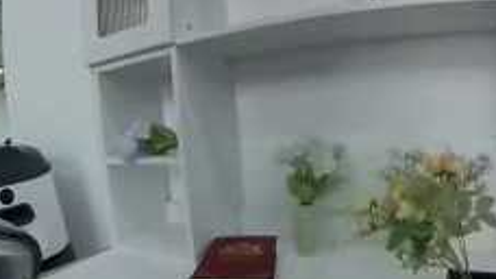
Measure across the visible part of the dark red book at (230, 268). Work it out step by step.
Physical size ≈ 15.3 cm
Endpoints: (199, 268), (275, 268)
Apparent size = 275 - 199 = 76 px
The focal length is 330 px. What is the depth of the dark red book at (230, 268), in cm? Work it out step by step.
Distance = focal length × physical size / apparent size = 330 × 15.3 / 76 = 66.4 cm
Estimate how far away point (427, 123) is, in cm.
68.8
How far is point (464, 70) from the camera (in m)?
0.629
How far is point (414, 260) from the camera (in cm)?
41.9
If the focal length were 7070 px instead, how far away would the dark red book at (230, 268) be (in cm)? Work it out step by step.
Distance = focal length × physical size / apparent size = 7070 × 15.3 / 76 = 1423.3 cm
